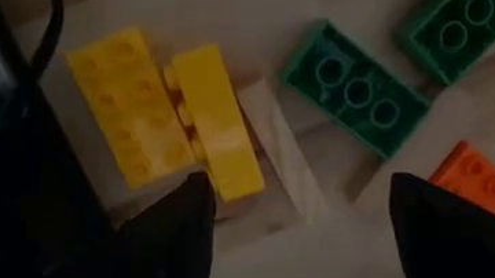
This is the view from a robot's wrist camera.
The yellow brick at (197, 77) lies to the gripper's left.
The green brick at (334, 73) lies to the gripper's right.
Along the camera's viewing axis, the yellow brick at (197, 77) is 17.5 cm out.
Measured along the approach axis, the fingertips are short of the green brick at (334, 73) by 9.1 cm.
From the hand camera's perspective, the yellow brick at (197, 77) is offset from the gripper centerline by 1.0 cm up.
